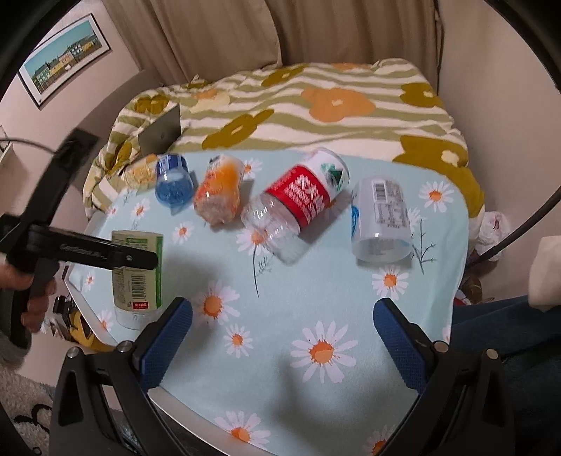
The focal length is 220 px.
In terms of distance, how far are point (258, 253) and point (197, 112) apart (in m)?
1.042

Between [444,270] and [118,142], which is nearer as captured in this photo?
[444,270]

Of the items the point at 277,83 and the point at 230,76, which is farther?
the point at 230,76

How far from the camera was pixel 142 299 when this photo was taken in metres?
0.188

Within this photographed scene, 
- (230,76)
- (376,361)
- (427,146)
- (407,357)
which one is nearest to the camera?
(407,357)

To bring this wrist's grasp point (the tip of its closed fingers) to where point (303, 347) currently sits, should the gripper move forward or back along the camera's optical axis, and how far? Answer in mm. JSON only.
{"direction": "forward", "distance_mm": 66}

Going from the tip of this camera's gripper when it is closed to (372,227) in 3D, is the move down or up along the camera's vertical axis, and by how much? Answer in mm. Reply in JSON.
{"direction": "up", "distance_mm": 47}

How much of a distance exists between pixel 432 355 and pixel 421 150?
0.456m

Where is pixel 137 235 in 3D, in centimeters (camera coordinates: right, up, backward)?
(-14.5, 0.4, -18.5)

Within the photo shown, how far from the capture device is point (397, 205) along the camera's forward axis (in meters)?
0.181

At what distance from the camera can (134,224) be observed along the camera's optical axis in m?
0.358

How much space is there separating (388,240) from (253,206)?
0.144 metres

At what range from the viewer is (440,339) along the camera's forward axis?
0.411 feet

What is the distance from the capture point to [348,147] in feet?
1.465

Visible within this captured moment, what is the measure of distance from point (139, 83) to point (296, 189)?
1938 mm

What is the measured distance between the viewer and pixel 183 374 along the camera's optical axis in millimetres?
202

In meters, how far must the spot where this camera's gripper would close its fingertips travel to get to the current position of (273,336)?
0.101

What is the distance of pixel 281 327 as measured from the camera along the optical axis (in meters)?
0.210

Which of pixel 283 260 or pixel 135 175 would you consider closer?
pixel 283 260

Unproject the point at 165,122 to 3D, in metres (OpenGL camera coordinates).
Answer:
(-0.527, 0.535, -0.773)

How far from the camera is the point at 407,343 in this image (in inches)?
2.86

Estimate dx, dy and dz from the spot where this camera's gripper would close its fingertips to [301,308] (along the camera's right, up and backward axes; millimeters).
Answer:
(20, -35, -86)

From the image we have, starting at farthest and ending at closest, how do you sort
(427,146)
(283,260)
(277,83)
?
(277,83) → (427,146) → (283,260)

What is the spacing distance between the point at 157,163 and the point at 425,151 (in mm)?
535

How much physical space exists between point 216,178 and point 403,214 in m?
0.220

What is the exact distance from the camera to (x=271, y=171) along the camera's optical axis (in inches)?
12.67

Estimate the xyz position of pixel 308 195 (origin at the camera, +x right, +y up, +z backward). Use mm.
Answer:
(28, 45, -217)
